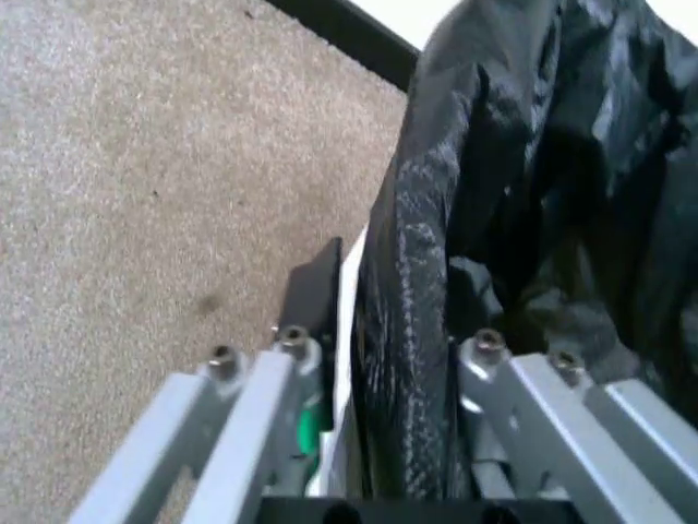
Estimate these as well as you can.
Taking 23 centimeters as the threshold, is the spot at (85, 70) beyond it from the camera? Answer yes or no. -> Yes.
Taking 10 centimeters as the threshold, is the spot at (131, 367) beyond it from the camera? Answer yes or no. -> Yes.
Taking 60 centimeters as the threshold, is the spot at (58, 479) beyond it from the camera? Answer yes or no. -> No.
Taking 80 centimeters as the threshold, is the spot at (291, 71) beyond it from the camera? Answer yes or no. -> No.
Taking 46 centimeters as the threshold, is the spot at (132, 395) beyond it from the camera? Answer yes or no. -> No.
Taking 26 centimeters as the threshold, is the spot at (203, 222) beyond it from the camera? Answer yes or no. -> Yes.
